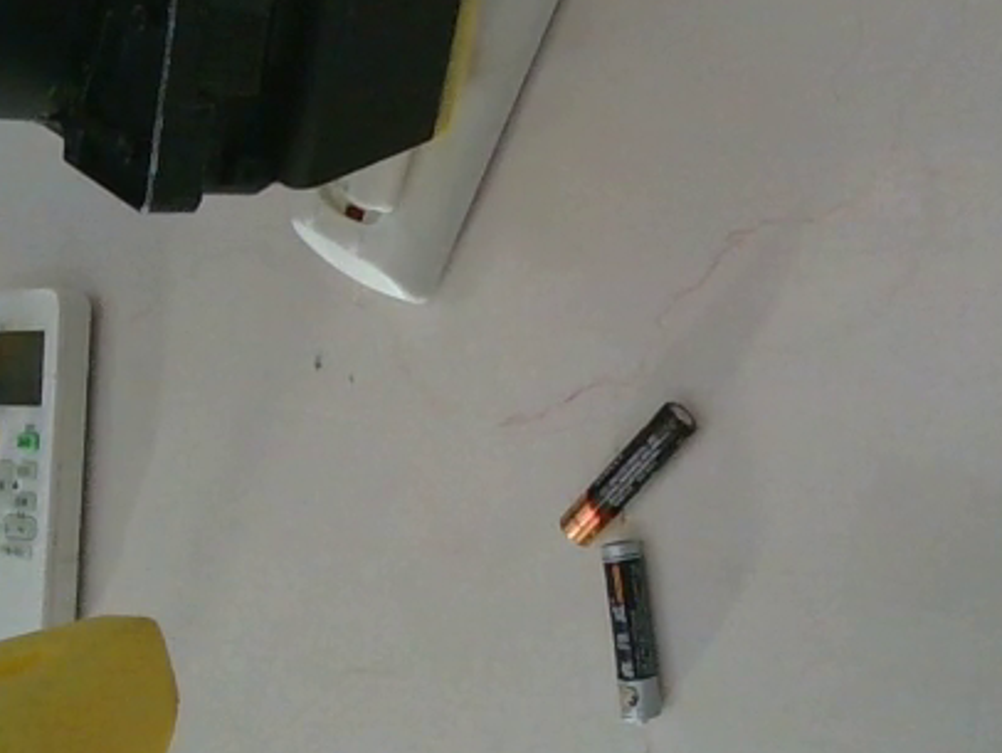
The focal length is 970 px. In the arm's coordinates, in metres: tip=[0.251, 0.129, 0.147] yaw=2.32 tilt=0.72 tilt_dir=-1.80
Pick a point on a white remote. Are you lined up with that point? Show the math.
White remote: pixel (23, 462)
Where the gripper would land if lowered vertically: (913, 534)
Error right in the picture ≈ -0.298 m
Error up in the picture ≈ 0.010 m
Picture right, in the arm's axes = (cos(yaw), sin(yaw)) = (cos(2.32), sin(2.32)) = (-0.681, 0.732)
Picture up, in the arm's axes = (-sin(yaw), cos(yaw)) = (-0.732, -0.681)
Move = error right · picture right + error up · picture up = -0.298 · (-0.681, 0.732) + 0.010 · (-0.732, -0.681) = (0.196, -0.225) m
Target = tip + move = (0.251, 0.129) + (0.196, -0.225) = (0.447, -0.096) m
Length of the move = √(0.196² + (-0.225)²) = 0.298 m
Lined up (within 0.02 m)? 0.298 ≥ 0.02, so no
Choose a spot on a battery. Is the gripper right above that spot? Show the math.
Battery: pixel (620, 556)
Where the gripper would land if lowered vertically: (913, 534)
Error right in the picture ≈ -0.069 m
Error up in the picture ≈ -0.008 m
Picture right, in the arm's axes = (cos(yaw), sin(yaw)) = (cos(2.32), sin(2.32)) = (-0.681, 0.732)
Picture up, in the arm's axes = (-sin(yaw), cos(yaw)) = (-0.732, -0.681)
Move = error right · picture right + error up · picture up = -0.069 · (-0.681, 0.732) + (-0.008) · (-0.732, -0.681) = (0.053, -0.045) m
Target = tip + move = (0.251, 0.129) + (0.053, -0.045) = (0.304, 0.084) m
Length of the move = √(0.053² + (-0.045)²) = 0.070 m
Lined up (within 0.02 m)? 0.070 ≥ 0.02, so no
